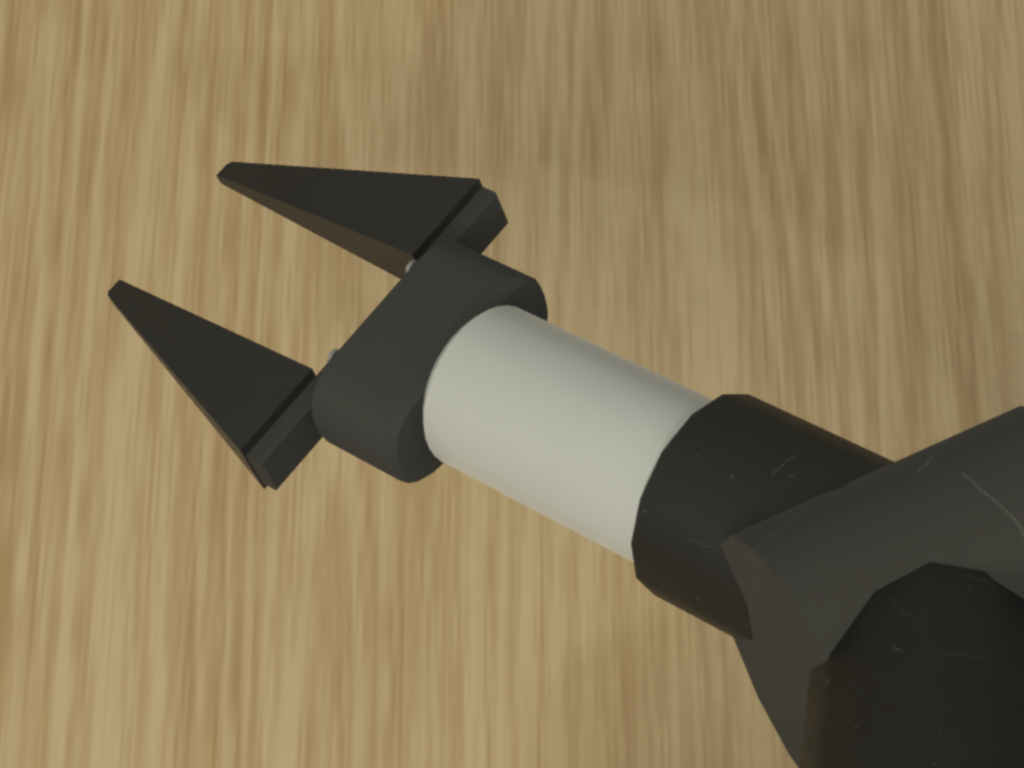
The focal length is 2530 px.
Estimate the distance between the camera and the surface at (871, 665). -> 535 mm
If I'm looking through this camera, how far away is the surface at (858, 427)? -> 860 mm
Let me know the depth of the surface at (208, 350). -> 703 mm
What is the distance between the camera and the surface at (89, 633)? -> 824 mm
Length of the straight line joining the surface at (871, 665) and the surface at (749, 478)? -> 78 mm
Identify the one closer to the camera: the surface at (233, 274) or the surface at (265, 464). -> the surface at (265, 464)
So how far away from us is the surface at (749, 478) in this picture? -> 600 mm
Checking: how far is the surface at (265, 464) from the surface at (208, 350)? -> 46 mm
